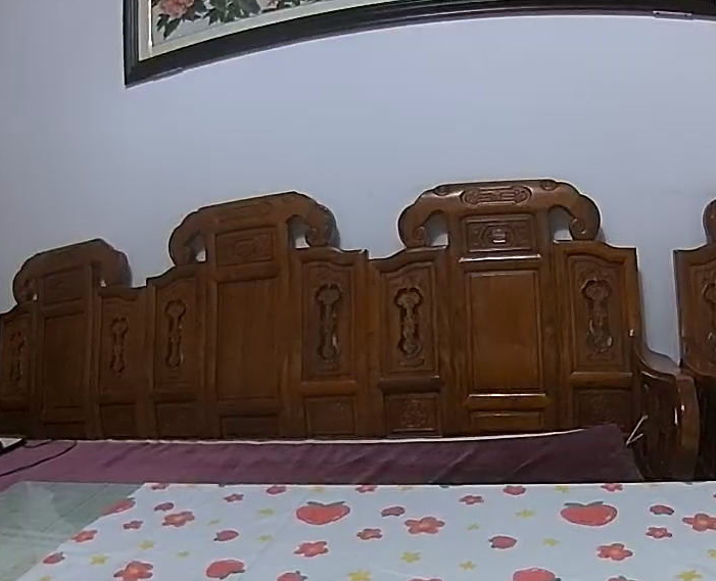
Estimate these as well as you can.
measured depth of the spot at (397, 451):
146cm.
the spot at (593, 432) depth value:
142cm.
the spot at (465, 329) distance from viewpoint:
161cm.
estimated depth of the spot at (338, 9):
174cm.
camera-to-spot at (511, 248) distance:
161cm.
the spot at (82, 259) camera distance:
199cm.
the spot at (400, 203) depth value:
172cm.
